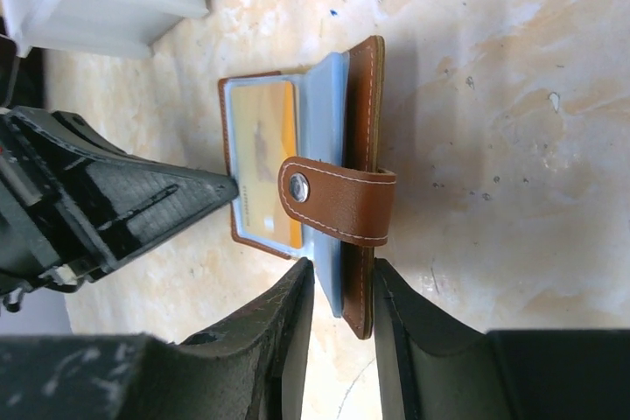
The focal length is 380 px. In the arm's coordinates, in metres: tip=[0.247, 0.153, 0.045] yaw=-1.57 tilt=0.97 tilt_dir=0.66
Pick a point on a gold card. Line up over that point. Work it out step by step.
Gold card: pixel (264, 102)
Where the gripper would land: (343, 264)
Gap right in the image ≈ -0.071 m
Gap up in the image ≈ 0.069 m
Image right, in the arm's axes = (cos(yaw), sin(yaw)) = (cos(-1.57), sin(-1.57)) = (0.001, -1.000)
Image up, in the arm's axes = (-sin(yaw), cos(yaw)) = (1.000, 0.001)
Move = gap right · image right + gap up · image up = -0.071 · (0.001, -1.000) + 0.069 · (1.000, 0.001) = (0.069, 0.071) m
Target = tip + move = (0.247, 0.153) + (0.069, 0.071) = (0.316, 0.224) m
Distance to move = √(0.069² + 0.071²) = 0.099 m
Lined up already (within 0.02 m)? 0.099 ≥ 0.02, so no
